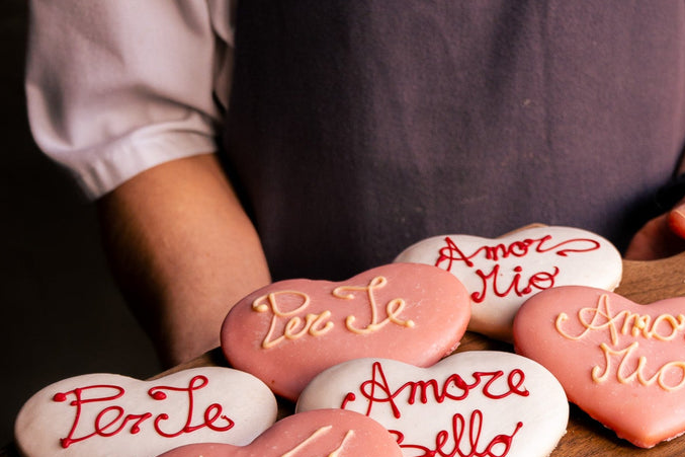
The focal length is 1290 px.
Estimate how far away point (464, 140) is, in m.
0.663
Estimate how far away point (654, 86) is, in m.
0.679
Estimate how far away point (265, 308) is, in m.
0.580
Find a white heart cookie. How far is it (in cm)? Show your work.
Location: (453, 425)
Edge pixels: (302, 394), (554, 447)
Apparent size = √((554 − 302)² + (447 − 394)²) = 258 px
Real size ≈ 10.6 cm
Depth = focal length × real size / apparent size = 1290 × 10.6 / 258 = 53.0 cm
